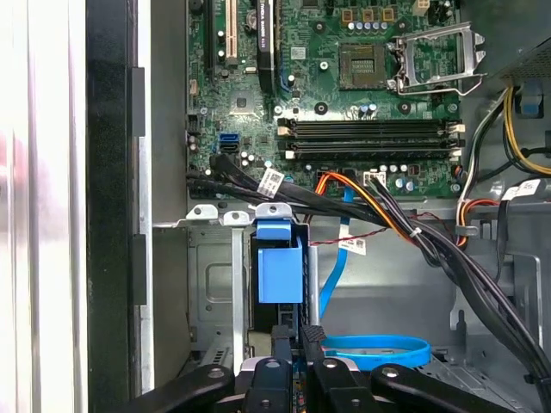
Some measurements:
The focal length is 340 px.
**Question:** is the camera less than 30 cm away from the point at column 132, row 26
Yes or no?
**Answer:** yes

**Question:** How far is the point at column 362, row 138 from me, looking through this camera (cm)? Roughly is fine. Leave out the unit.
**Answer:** 30

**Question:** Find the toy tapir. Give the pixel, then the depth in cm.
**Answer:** toy tapir not found

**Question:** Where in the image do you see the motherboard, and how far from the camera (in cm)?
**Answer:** column 343, row 95, 31 cm

